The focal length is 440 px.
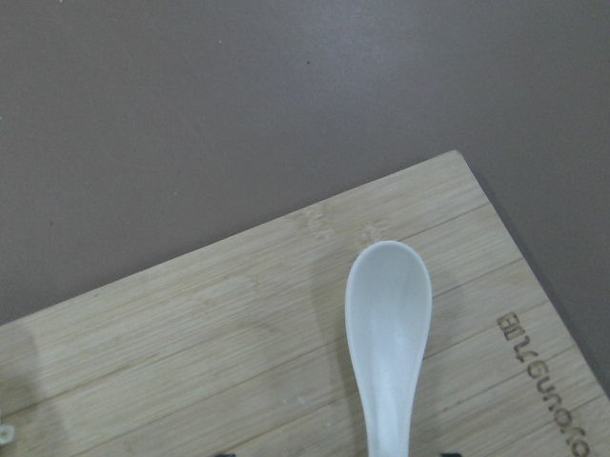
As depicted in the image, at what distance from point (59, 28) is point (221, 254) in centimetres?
18.0

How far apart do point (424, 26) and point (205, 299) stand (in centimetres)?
21.1

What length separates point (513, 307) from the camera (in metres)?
0.203

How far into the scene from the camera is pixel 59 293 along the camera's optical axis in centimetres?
21.2

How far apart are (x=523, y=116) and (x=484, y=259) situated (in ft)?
0.327

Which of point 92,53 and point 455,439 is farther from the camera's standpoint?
point 92,53

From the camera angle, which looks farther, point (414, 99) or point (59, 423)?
point (414, 99)

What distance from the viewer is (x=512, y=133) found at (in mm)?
251

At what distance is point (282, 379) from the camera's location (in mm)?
189

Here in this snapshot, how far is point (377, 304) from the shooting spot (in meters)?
0.186

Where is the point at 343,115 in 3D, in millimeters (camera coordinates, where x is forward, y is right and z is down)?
(250, 22, -65)

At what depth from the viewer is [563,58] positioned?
270mm

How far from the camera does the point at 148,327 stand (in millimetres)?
193

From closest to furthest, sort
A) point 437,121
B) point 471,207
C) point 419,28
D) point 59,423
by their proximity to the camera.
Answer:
1. point 59,423
2. point 471,207
3. point 437,121
4. point 419,28

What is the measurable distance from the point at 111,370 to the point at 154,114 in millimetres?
137

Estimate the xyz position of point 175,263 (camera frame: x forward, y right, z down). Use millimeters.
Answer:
(203, -59, 15)

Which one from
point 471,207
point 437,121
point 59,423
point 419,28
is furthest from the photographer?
point 419,28

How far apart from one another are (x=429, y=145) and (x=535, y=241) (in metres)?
0.075

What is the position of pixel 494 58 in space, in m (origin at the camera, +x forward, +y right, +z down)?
(0.268, 0.114, -0.105)

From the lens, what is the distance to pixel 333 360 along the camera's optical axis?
19.2cm

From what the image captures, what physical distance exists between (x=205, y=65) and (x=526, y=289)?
21.0 centimetres

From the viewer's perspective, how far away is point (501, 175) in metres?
0.242

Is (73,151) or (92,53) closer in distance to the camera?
(73,151)
